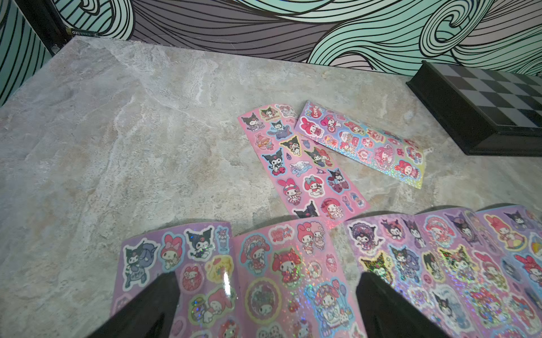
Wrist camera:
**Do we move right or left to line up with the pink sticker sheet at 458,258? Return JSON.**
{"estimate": "right"}

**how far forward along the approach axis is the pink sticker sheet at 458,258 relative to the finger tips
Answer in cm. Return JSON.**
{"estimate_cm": 6.9}

